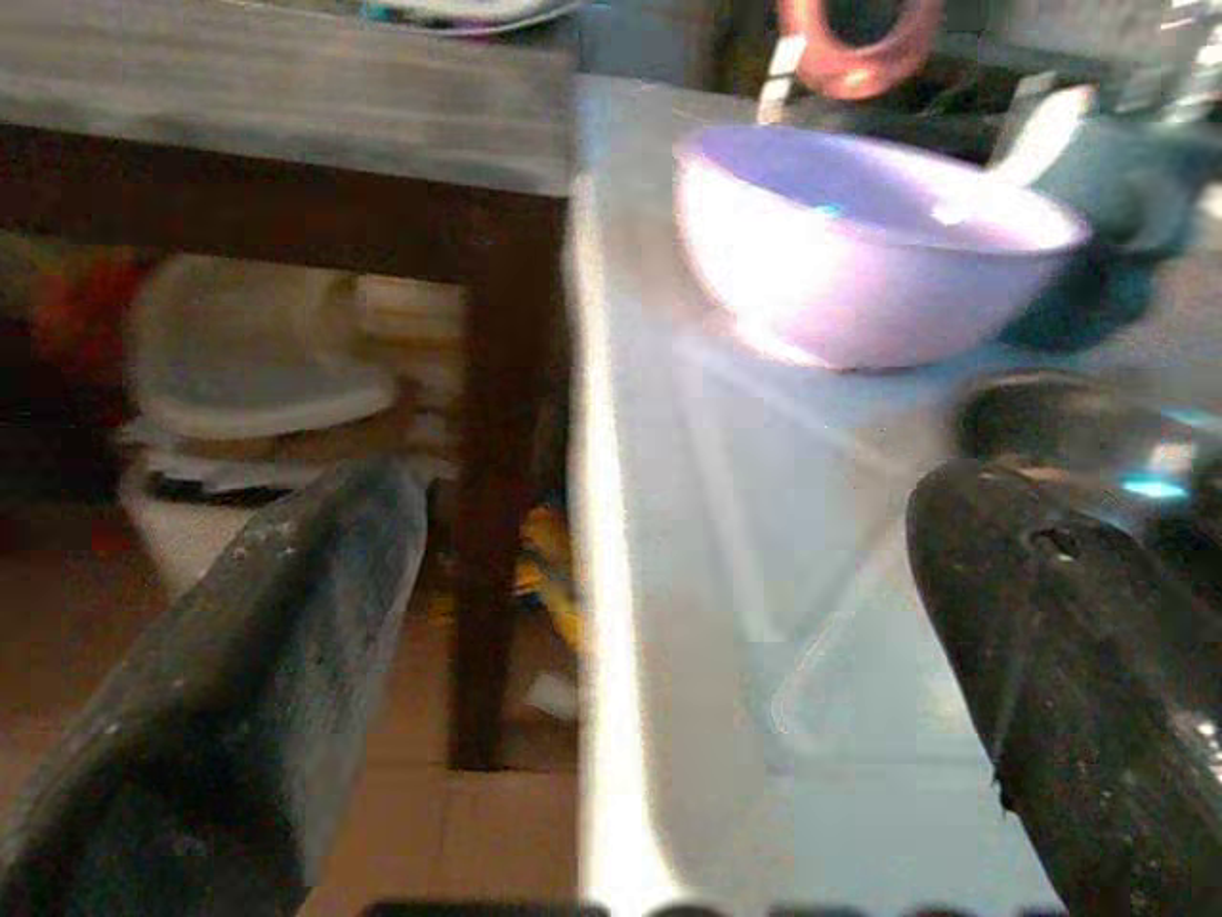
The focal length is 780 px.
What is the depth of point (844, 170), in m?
0.335
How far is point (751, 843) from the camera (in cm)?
13.1
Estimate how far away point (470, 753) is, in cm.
83.6
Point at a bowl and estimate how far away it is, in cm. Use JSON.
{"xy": [860, 253], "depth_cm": 23.3}
